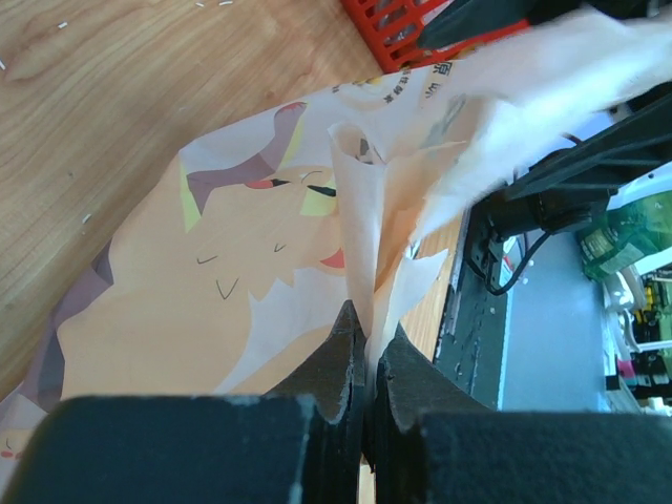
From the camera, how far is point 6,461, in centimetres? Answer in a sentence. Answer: From the viewpoint of this photo, point 6,461 is 18.1 centimetres away.
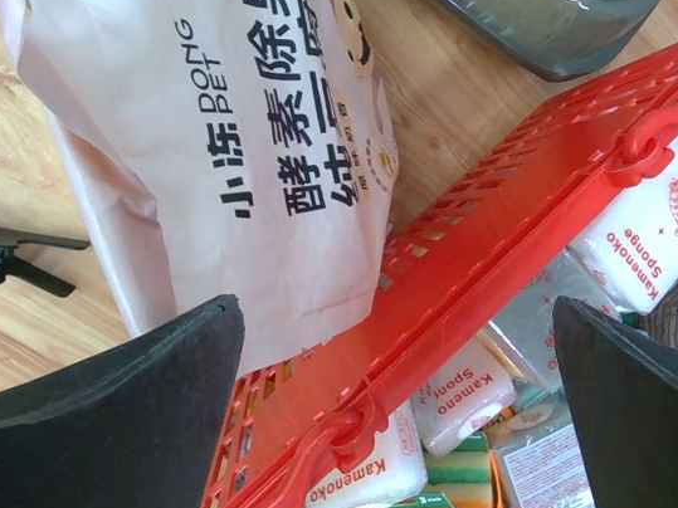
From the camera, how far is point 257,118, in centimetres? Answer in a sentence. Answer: From the viewpoint of this photo, point 257,118 is 20.3 centimetres away.
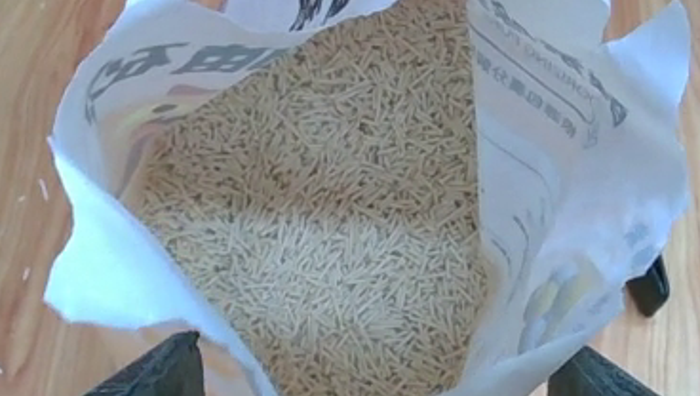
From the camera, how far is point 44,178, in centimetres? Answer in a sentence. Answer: From the viewpoint of this photo, point 44,178 is 37.8 centimetres away.
